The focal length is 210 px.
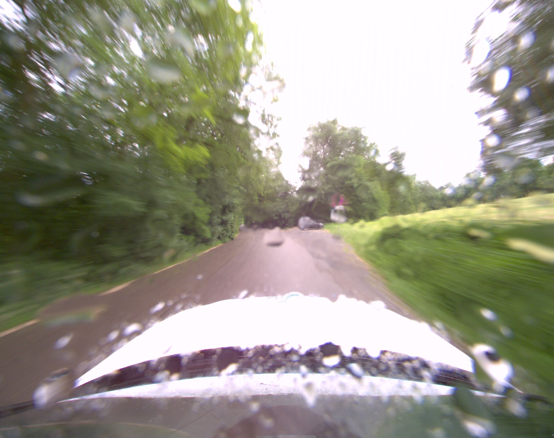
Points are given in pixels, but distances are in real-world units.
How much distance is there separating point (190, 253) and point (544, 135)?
13.3 metres

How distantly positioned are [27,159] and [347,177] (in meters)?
37.5

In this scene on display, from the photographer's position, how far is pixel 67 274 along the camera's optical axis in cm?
483

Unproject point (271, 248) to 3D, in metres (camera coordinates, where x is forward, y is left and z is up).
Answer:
(11.32, 0.52, -1.66)

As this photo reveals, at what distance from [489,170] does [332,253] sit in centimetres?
626

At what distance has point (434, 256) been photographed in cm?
511

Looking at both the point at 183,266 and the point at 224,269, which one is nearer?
the point at 224,269

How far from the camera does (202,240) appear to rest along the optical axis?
1413 cm

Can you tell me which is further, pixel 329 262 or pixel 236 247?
pixel 236 247

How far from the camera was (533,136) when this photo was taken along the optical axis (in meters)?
5.00

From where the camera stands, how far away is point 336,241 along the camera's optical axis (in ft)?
44.5

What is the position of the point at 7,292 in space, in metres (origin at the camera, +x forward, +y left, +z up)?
(3.79, 5.00, -1.35)

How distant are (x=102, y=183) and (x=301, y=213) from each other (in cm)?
3897

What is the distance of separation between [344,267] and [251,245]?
8.36 m

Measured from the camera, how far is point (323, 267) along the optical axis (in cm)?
628

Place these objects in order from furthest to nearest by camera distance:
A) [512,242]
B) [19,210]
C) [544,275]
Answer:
[512,242] → [19,210] → [544,275]

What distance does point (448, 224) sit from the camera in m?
8.51

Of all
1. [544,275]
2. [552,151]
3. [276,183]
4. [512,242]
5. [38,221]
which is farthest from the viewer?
[276,183]

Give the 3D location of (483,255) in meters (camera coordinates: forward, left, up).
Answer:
(4.34, -4.23, -0.78)

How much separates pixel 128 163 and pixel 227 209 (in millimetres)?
12863

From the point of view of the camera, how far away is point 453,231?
705 cm

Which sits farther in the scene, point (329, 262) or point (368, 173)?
point (368, 173)

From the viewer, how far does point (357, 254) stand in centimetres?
868
